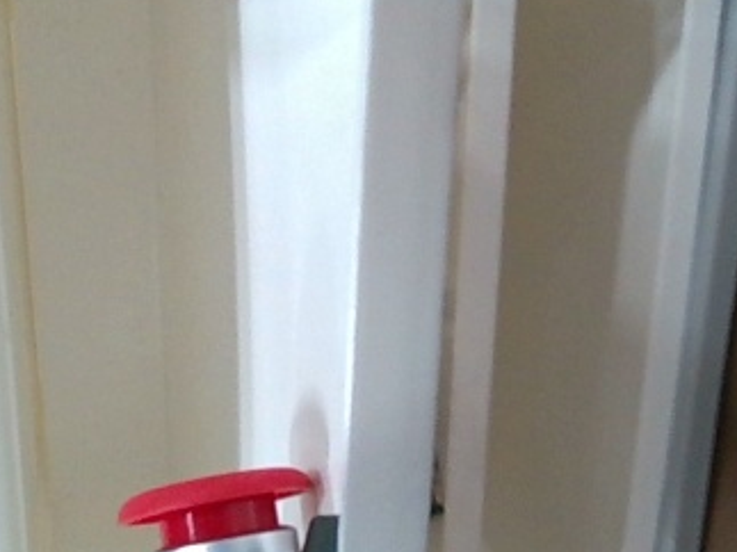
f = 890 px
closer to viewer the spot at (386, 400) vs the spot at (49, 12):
the spot at (386, 400)
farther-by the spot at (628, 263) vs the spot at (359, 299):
16.8cm
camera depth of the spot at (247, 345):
29.5cm
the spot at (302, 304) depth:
19.1cm
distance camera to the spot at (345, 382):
12.1cm
